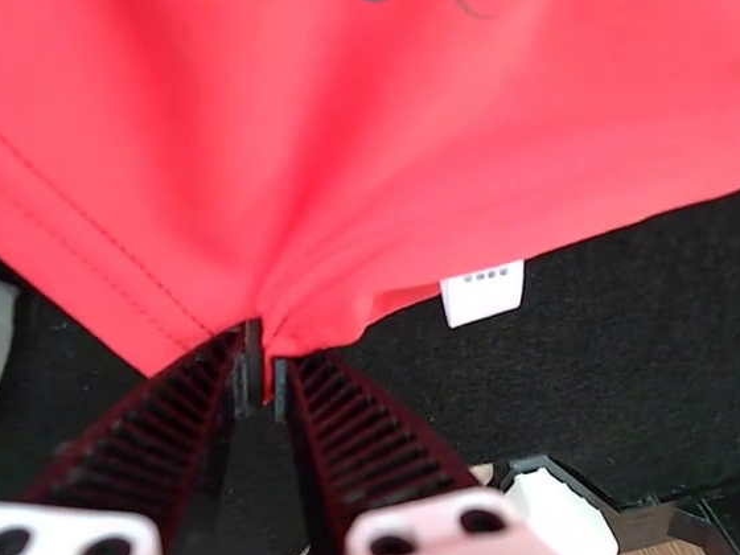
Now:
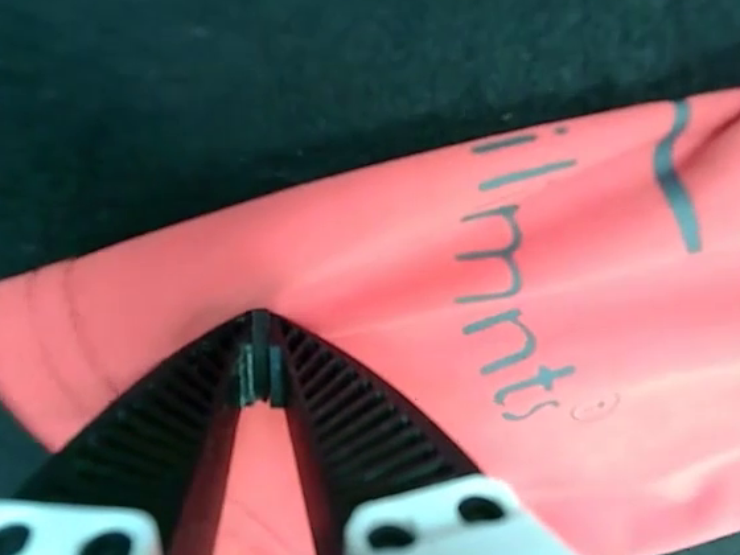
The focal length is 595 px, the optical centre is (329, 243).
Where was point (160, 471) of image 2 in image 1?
on the gripper
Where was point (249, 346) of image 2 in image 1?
moved
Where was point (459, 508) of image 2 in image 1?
on the gripper
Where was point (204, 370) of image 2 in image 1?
on the gripper
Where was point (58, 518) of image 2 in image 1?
on the gripper
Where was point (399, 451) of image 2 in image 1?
on the gripper
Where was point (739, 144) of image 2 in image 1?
out of view
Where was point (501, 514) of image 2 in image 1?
on the gripper
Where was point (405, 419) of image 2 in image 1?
on the gripper
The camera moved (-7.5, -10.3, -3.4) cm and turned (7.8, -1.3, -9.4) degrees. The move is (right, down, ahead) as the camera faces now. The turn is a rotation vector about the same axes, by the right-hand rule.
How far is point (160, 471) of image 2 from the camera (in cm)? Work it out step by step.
Same point in image 1: it moves with the camera, so can't triangulate
Depth ~ 8.6 cm
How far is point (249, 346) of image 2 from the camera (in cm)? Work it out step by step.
Same point in image 1: it moved, so can't triangulate
Depth ~ 12.3 cm
